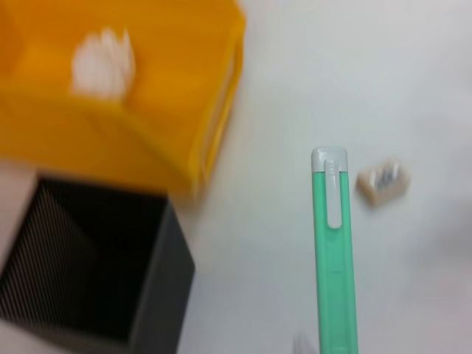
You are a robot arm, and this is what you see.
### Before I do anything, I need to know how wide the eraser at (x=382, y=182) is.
4 cm.

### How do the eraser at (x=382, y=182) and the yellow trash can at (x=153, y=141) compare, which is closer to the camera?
The yellow trash can.

